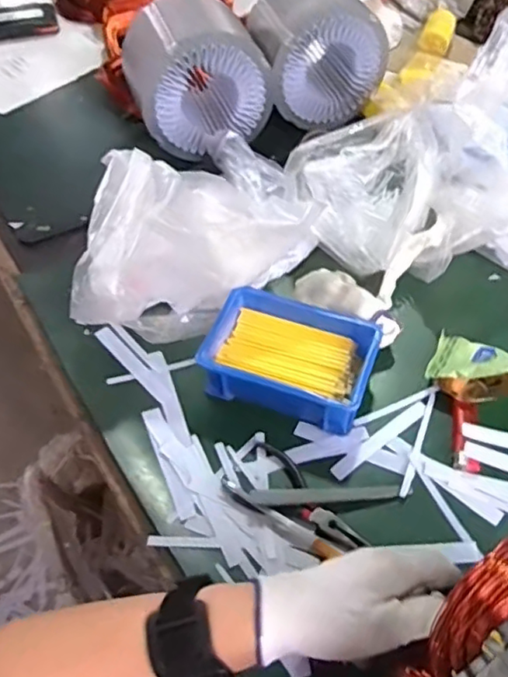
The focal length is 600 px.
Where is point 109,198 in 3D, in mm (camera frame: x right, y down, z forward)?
(-129, -125, 552)

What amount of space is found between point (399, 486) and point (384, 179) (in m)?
0.380

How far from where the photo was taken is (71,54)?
3.155 feet

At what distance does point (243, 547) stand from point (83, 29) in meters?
0.893

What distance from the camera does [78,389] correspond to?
0.574 m

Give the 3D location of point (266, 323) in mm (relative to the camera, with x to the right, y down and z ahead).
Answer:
(13, -14, 569)

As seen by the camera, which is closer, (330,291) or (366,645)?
(366,645)

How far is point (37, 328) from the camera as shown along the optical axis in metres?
0.626

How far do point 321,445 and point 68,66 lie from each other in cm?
74.0

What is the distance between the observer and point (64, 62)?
94.6 cm

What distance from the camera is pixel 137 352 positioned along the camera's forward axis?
1.943 ft

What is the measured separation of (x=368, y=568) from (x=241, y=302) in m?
0.285

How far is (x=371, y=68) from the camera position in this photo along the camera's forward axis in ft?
2.531

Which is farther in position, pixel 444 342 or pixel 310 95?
pixel 310 95

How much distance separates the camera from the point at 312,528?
1.554 feet

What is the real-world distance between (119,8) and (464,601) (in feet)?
3.102

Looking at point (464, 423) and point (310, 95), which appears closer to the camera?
point (464, 423)

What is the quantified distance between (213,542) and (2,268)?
40.6 centimetres

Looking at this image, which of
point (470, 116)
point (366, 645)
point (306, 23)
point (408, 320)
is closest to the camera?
point (366, 645)

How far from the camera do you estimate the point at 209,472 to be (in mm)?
510

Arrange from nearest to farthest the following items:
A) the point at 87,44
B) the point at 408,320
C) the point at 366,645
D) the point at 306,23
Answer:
the point at 366,645
the point at 408,320
the point at 306,23
the point at 87,44

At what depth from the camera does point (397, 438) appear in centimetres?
52.3

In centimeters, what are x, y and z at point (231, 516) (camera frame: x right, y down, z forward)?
(-1.8, 14.4, 48.4)
